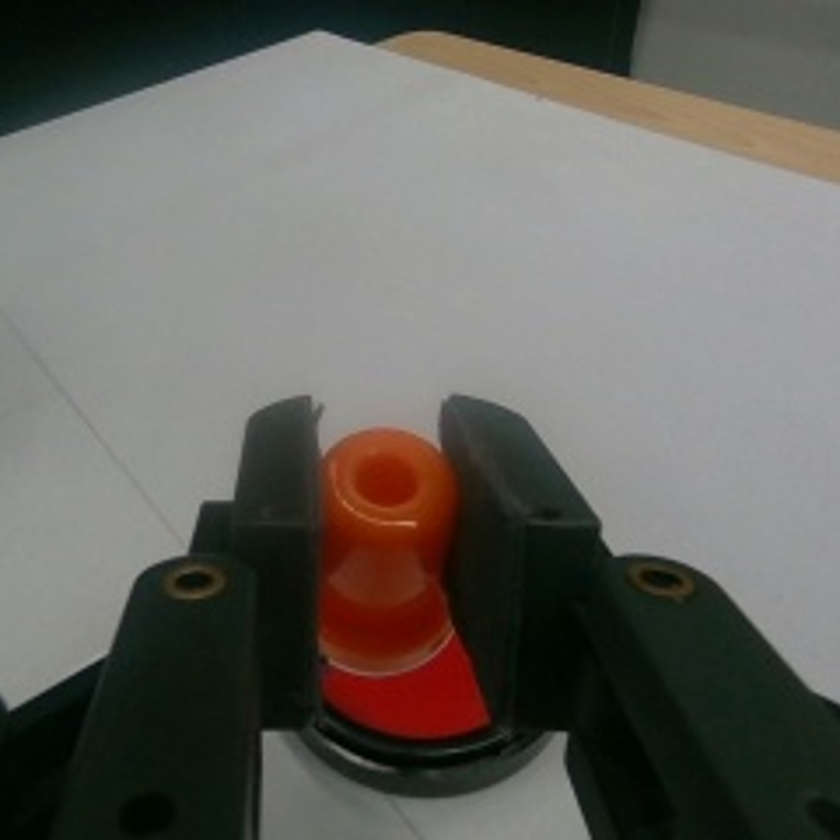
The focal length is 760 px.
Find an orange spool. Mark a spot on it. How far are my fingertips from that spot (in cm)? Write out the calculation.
Where the fingertips would meet: pixel (373, 463), depth ≈ 11.2 cm
Orange spool: pixel (390, 491), depth ≈ 9.6 cm
Forward = object depth − fingertip depth = 9.6 − 11.2 = -1.6 cm
Right of the fingertips ≈ 0.1 cm
Down from the fingertips ≈ 0.3 cm
Distance = √(forward² + right² + down²) = √((-1.6)² + 0.1² + 0.3²) = 1.6 cm
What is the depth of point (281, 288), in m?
0.29
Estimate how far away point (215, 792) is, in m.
0.05
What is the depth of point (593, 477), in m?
0.21
